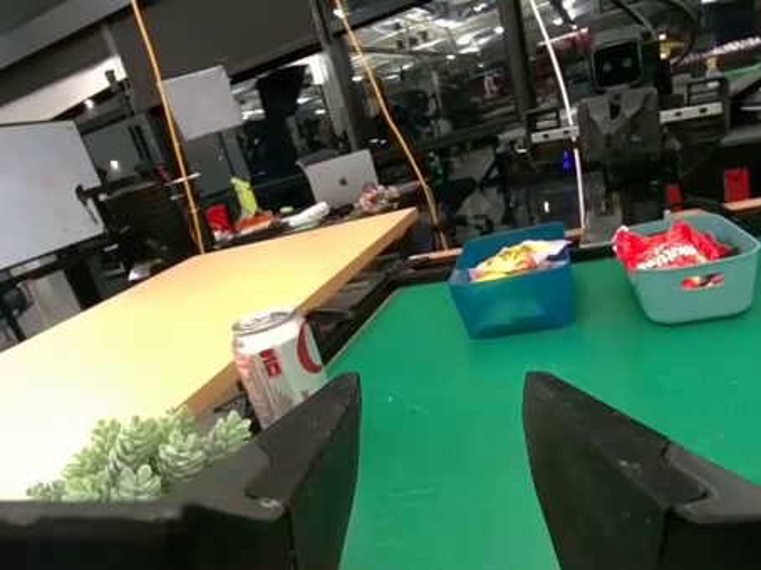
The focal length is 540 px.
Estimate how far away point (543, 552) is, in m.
0.302
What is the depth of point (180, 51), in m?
2.614
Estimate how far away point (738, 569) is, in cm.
4.7
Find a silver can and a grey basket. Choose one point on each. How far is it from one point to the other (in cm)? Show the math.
Silver can: pixel (277, 354), depth: about 42.0 cm
Grey basket: pixel (674, 304), depth: about 48.2 cm
Offset across the image: about 34.5 cm
Depth offset = 48.2 - 42.0 = 6.2 cm
Total distance = sqrt(offset across the image^2 + depth offset^2) = sqrt(34.5^2 + 6.2^2) = 35.1 cm
